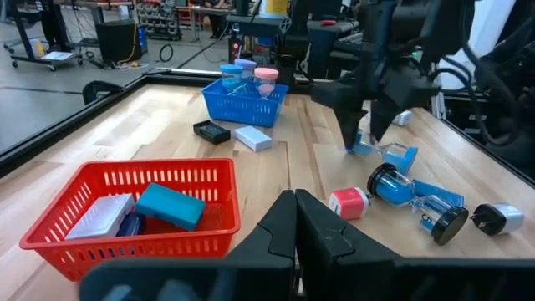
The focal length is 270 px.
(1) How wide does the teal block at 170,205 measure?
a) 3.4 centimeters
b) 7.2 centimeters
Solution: a) 3.4 centimeters
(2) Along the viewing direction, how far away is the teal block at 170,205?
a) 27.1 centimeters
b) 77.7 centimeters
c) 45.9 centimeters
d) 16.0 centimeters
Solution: a) 27.1 centimeters
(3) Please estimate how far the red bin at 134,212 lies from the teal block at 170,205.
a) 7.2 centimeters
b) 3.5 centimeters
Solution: b) 3.5 centimeters
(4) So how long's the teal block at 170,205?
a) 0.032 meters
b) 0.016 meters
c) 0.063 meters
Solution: c) 0.063 meters
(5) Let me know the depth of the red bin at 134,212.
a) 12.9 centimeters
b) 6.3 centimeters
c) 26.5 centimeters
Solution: c) 26.5 centimeters
